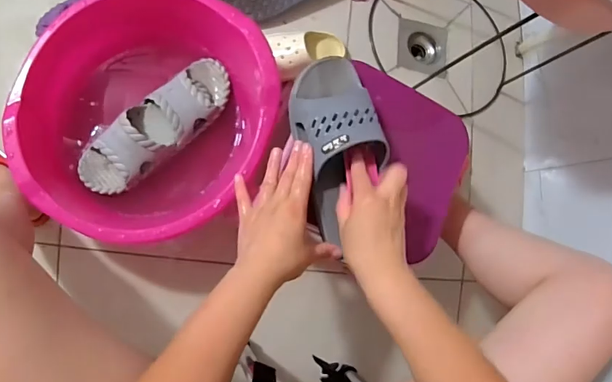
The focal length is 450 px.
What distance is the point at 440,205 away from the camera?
600 mm

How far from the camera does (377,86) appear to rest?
0.593 meters

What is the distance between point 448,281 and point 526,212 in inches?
10.18

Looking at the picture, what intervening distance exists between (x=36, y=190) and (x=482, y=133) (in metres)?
0.903

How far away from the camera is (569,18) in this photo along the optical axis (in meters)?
0.458

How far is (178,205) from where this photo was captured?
702mm

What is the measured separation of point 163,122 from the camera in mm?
686

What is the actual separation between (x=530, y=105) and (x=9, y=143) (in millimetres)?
1092

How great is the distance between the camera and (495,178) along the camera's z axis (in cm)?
96.3

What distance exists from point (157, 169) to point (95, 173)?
0.107 metres

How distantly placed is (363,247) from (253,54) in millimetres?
351

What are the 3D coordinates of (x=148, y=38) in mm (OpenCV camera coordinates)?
(-282, -278, 736)

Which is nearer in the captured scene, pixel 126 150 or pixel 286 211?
pixel 286 211

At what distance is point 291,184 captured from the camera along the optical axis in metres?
0.514

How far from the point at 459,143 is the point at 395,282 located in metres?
0.275

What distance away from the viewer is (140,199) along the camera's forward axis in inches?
27.64

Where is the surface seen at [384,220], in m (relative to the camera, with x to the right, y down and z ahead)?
(0.082, 0.031, 0.463)

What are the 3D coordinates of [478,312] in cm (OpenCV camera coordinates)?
(37.4, 25.8, 89.0)

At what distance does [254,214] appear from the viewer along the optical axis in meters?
0.503
